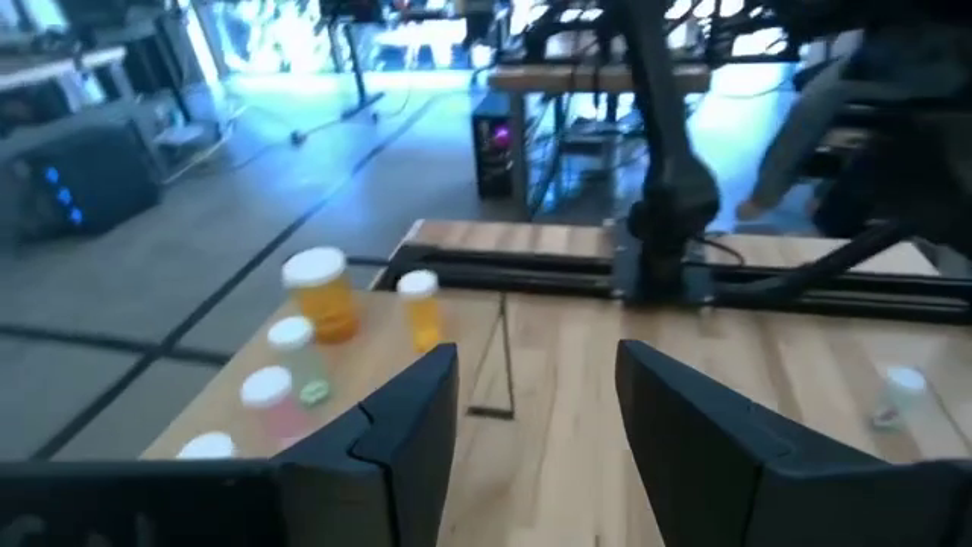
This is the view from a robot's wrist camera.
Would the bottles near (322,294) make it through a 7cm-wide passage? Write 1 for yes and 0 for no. 1
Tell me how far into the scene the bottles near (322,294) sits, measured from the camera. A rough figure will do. 37cm.
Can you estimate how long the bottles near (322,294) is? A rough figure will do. 7cm.
